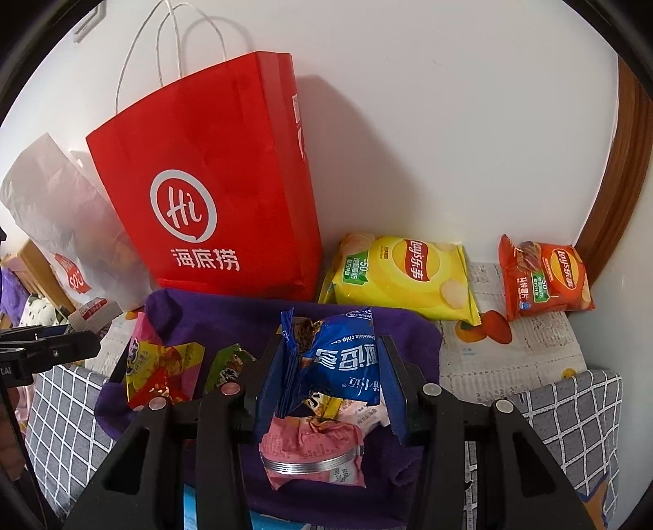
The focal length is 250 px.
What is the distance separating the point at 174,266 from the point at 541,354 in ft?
1.543

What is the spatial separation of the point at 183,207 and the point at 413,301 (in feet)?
0.829

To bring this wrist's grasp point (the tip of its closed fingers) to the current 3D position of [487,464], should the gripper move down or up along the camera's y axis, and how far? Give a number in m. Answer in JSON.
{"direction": "down", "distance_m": 0.020}

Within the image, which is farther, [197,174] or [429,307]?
[429,307]

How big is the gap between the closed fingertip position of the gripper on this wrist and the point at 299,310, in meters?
0.138

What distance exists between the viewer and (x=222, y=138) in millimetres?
149

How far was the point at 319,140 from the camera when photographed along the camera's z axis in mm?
250

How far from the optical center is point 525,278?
26.0cm

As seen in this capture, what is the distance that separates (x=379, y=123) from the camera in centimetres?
23.0

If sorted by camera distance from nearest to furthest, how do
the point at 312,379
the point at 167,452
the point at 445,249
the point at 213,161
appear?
the point at 167,452
the point at 312,379
the point at 213,161
the point at 445,249

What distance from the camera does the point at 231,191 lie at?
18.4 centimetres

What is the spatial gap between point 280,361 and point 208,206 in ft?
0.535

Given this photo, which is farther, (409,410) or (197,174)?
(197,174)

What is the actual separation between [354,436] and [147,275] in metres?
0.346

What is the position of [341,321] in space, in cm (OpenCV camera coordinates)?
(0.5, 2.1, 12.2)

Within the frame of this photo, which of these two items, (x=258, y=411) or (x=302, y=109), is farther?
(x=302, y=109)

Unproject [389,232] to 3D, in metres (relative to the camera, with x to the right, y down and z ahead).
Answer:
(0.077, -0.061, 0.330)

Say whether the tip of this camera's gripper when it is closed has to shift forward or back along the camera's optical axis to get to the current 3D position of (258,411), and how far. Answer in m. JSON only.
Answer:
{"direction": "back", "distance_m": 0.059}

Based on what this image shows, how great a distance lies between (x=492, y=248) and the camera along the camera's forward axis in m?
0.326

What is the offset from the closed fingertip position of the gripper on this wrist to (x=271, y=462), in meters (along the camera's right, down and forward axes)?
(-0.044, 0.095, 0.011)

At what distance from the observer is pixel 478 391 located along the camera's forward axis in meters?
0.204

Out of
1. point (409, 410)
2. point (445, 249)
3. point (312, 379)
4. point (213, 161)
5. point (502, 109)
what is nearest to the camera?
point (409, 410)

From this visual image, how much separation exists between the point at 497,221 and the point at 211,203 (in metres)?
0.353

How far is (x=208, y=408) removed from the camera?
0.210 feet

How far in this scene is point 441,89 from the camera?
190 millimetres

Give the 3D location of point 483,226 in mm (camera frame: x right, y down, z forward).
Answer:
(215, -72, 304)

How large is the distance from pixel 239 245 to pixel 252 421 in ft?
0.612
